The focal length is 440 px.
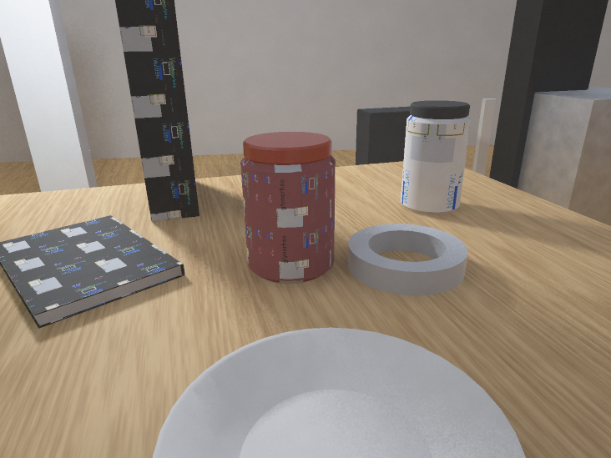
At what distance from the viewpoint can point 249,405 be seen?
0.859 ft

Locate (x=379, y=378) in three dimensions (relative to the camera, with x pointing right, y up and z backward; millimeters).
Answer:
(48, -96, -280)

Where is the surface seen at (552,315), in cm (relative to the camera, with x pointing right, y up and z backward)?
(20.4, -7.2, -36.0)

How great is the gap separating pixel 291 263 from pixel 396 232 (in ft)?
0.443

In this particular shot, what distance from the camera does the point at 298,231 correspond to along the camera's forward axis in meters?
0.390

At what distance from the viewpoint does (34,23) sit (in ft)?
5.381

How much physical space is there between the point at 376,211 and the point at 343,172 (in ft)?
0.689

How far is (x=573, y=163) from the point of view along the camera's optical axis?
170.8 cm

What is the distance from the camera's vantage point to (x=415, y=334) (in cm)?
33.9

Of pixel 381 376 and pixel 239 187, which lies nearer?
pixel 381 376

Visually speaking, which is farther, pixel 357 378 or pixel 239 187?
pixel 239 187

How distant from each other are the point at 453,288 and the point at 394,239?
9.3 centimetres

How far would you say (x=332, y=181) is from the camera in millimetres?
401

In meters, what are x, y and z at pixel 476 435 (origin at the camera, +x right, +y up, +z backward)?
(0.090, -0.110, -0.230)

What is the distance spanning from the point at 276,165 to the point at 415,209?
0.898 feet

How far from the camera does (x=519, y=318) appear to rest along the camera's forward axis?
35.7cm

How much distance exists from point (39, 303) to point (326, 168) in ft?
0.878

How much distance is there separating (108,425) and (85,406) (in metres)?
0.026

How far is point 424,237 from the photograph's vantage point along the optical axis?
18.27 inches

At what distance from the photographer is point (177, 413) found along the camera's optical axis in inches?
9.34
